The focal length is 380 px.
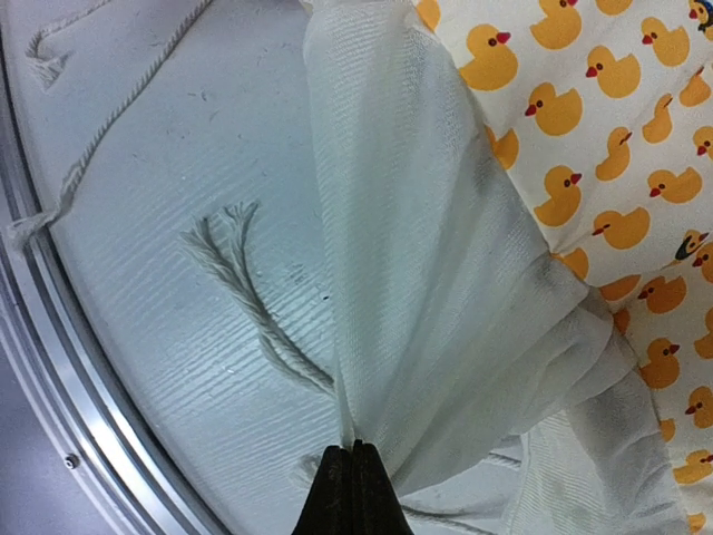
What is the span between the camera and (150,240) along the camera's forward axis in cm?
20.9

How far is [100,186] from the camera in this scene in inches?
8.28

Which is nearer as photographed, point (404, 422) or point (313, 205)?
point (404, 422)

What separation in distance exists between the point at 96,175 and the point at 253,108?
0.116 m

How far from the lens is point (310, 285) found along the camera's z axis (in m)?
0.203

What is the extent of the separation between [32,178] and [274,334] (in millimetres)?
224

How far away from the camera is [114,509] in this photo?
20.8cm

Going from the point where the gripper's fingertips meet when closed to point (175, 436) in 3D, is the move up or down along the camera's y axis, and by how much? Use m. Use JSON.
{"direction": "down", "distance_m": 0.057}

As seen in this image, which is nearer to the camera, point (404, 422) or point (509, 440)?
point (404, 422)

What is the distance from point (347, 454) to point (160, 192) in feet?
0.618

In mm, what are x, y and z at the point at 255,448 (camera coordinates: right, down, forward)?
(-56, 108, 209)

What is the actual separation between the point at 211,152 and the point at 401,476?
0.623ft

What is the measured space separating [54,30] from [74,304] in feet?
0.764

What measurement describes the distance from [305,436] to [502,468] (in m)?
0.121

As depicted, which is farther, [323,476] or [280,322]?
[280,322]

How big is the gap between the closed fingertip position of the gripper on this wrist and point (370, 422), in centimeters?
1.4

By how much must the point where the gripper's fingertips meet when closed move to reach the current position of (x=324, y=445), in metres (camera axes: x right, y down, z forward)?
(-0.014, 0.051, 0.112)

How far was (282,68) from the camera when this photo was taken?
19.9 centimetres

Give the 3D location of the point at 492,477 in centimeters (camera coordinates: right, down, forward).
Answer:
(8.8, 12.8, 19.9)

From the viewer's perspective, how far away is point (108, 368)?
8.39 inches

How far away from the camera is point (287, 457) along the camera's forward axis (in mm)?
208

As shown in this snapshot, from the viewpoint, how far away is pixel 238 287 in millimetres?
204

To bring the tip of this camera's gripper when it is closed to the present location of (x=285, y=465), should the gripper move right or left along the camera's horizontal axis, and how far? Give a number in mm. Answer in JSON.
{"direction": "left", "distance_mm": 38}

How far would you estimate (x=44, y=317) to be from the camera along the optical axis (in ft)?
0.677

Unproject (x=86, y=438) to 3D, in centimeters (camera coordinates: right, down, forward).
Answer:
(-18.4, 11.9, 20.7)
